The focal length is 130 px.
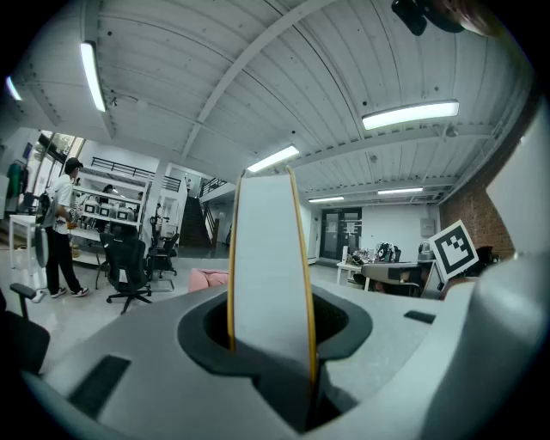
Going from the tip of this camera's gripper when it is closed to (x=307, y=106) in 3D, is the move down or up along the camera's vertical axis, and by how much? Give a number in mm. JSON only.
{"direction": "up", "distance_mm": 1566}

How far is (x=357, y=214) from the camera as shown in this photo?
4.789m

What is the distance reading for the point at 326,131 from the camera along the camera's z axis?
5.968ft

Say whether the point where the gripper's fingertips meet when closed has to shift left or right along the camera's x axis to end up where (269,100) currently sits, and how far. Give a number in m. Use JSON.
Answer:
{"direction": "left", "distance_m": 0.059}

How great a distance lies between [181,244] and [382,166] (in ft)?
21.554

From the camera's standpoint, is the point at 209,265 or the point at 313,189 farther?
the point at 313,189

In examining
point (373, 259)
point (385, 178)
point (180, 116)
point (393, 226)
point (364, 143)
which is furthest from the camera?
point (393, 226)

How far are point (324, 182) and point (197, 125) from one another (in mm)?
3518

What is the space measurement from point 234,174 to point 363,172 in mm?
3579

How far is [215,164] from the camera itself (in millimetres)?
3210

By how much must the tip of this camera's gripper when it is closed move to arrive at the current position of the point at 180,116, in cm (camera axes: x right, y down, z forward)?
(-140.9, -158.0, 128.4)

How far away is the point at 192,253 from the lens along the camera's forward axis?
343.1cm

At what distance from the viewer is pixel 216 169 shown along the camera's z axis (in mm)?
3301

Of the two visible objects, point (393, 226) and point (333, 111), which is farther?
point (393, 226)

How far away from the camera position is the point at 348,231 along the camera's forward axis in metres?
4.939

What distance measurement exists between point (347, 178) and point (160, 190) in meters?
4.732

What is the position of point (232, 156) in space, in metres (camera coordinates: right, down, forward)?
(-0.965, -1.445, 2.833)

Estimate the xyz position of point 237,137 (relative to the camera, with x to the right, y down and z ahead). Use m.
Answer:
(-0.670, -1.506, 2.173)

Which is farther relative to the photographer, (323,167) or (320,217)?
(320,217)

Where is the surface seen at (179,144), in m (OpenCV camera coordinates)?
(-2.052, -1.594, 2.241)

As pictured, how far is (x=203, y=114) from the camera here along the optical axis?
4.630 ft

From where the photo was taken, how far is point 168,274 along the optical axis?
2.180 meters

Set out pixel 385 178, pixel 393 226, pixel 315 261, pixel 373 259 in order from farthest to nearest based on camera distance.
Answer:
pixel 315 261 > pixel 393 226 > pixel 385 178 > pixel 373 259

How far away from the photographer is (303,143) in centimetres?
221.3

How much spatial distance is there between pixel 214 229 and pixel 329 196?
4546 millimetres

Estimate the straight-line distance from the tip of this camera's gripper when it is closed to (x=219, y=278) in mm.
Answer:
879

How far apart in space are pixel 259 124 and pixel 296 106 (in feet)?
2.150
